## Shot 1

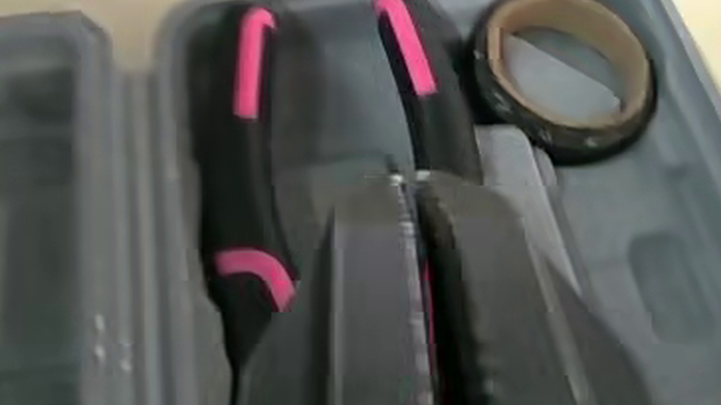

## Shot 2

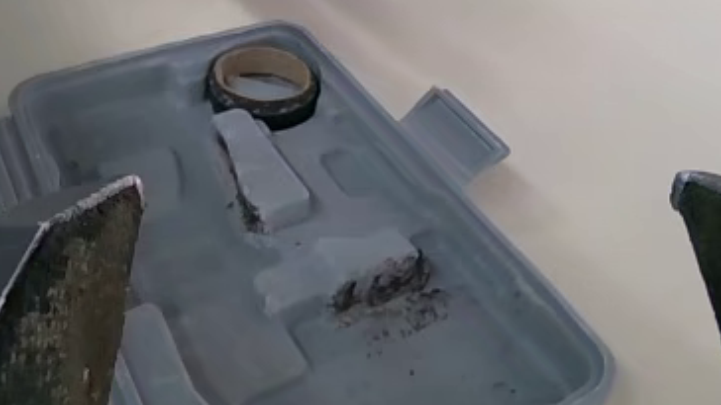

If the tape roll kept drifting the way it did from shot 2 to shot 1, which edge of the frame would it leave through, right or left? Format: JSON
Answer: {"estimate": "right"}
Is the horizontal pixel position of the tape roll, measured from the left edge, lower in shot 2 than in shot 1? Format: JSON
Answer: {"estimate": "yes"}
